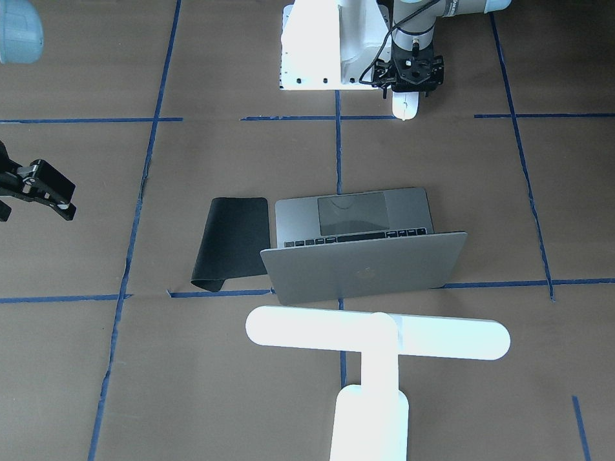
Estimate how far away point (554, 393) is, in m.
0.774
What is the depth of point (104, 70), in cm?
102.0
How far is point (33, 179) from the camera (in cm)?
51.4
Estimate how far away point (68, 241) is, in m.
0.851
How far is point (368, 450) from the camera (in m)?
0.414
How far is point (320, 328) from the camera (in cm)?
46.3
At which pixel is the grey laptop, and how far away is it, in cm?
(373, 245), 65.6 cm
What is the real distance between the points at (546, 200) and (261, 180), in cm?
59.5
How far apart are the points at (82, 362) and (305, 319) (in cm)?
53.6
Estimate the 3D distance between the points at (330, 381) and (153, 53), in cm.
86.5
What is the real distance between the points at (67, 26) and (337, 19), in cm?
68.0
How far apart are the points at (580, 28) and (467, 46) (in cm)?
30.7
